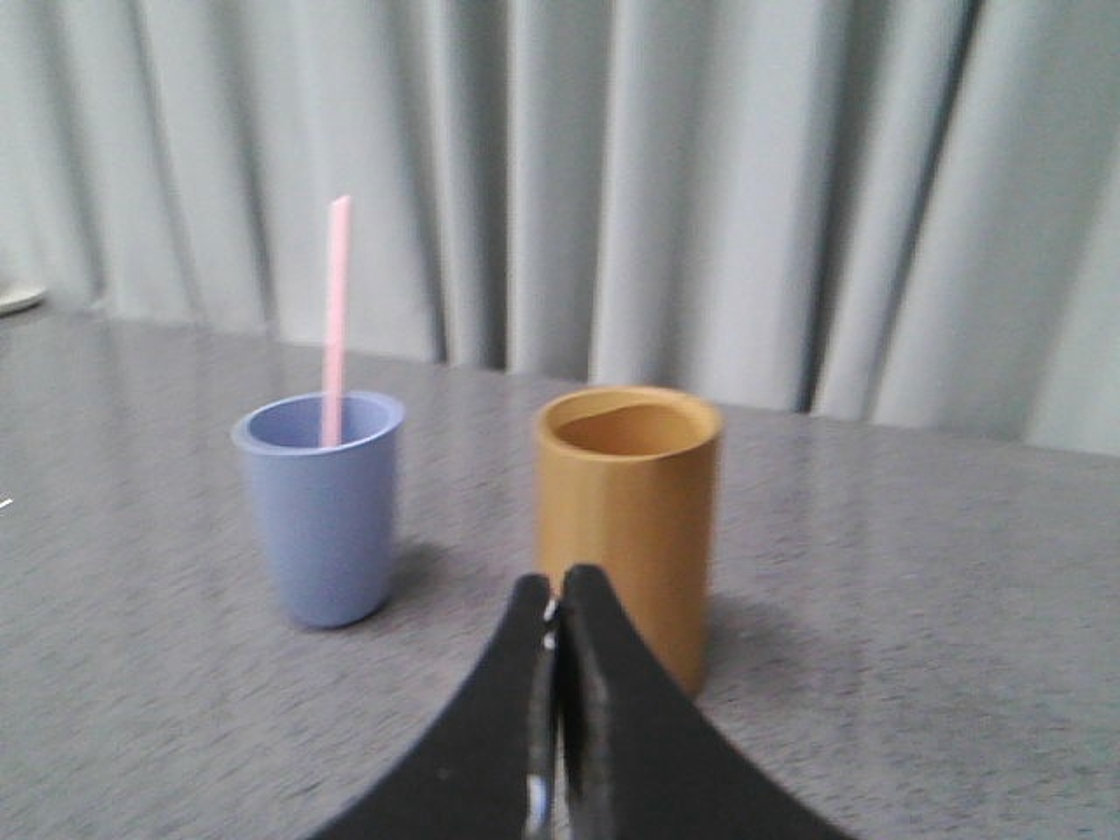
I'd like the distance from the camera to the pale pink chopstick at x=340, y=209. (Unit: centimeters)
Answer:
47.0 cm
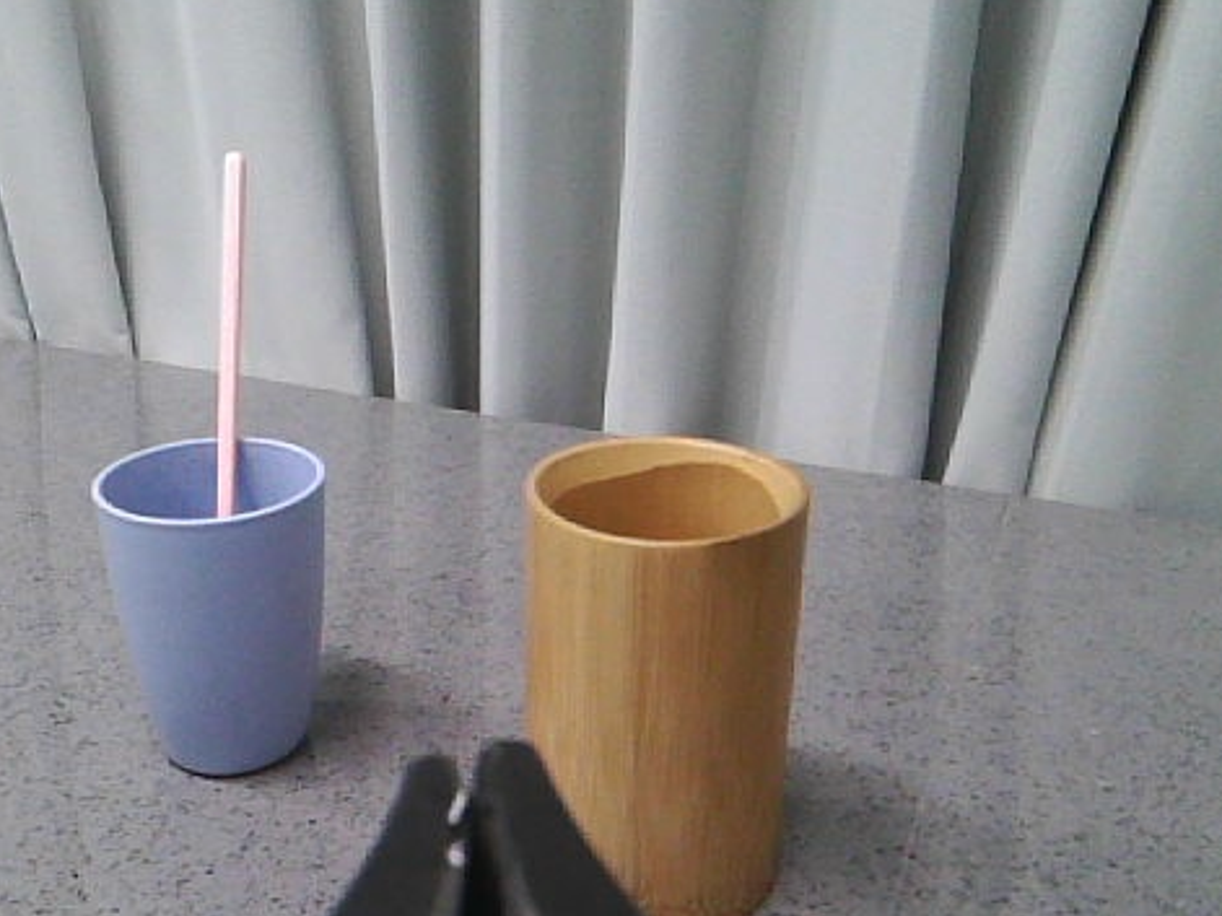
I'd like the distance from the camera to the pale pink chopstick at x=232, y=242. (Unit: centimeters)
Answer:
46.7 cm
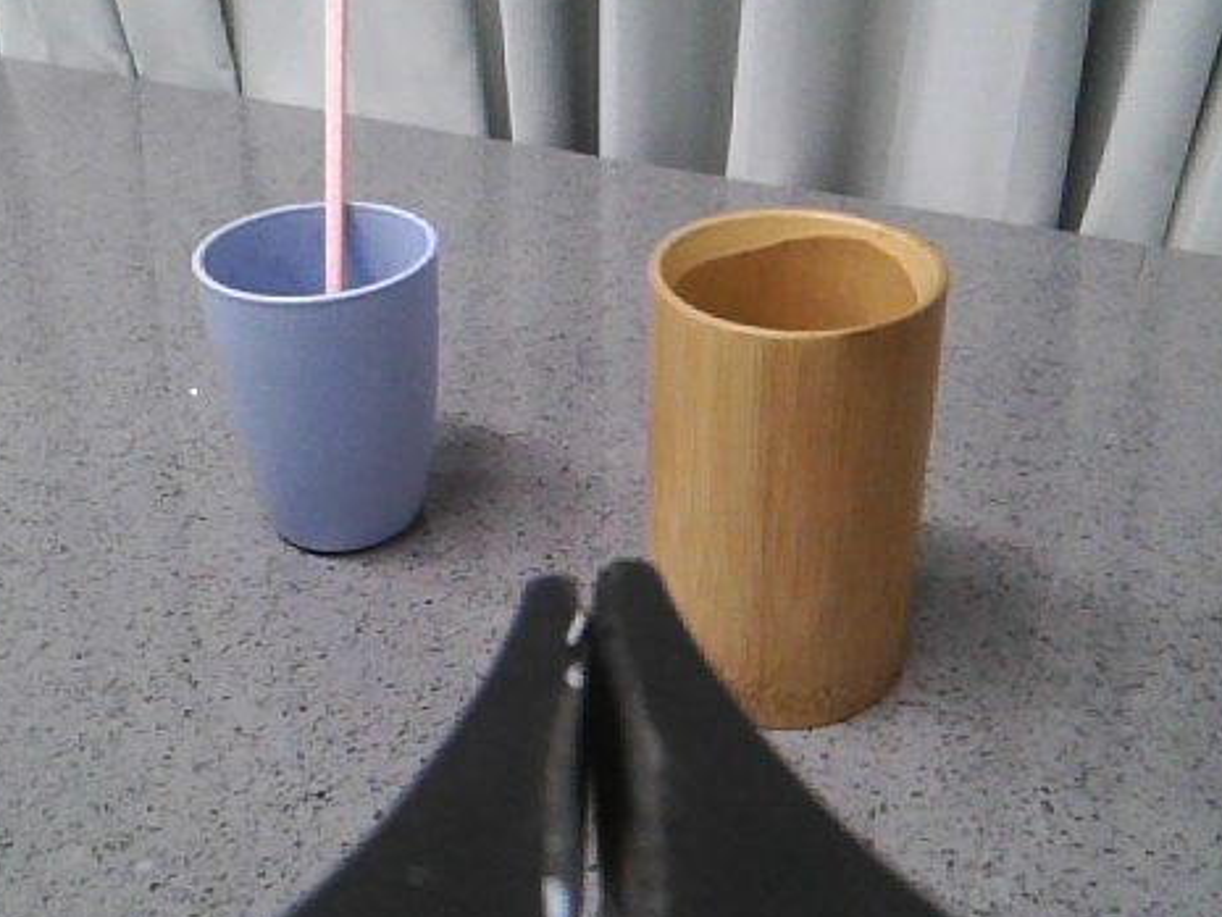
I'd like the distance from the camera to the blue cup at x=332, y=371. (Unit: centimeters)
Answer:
40.0 cm
